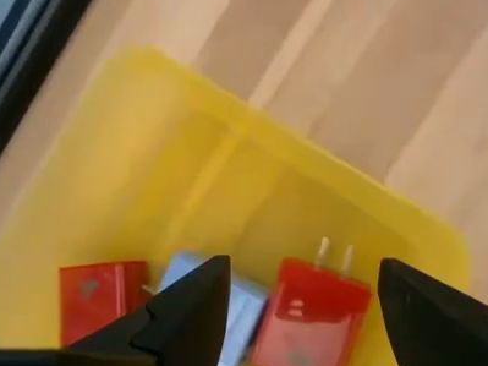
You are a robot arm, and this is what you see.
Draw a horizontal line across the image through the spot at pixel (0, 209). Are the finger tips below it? yes
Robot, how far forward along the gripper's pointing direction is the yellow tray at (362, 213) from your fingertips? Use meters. 0.103 m
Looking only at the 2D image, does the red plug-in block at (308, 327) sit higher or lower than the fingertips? lower
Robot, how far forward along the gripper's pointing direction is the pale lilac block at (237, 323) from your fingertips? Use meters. 0.066 m
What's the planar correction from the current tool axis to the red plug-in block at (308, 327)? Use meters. 0.010 m to the right, 0.062 m down
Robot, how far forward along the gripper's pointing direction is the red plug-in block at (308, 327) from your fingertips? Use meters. 0.059 m
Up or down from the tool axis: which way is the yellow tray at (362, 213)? down
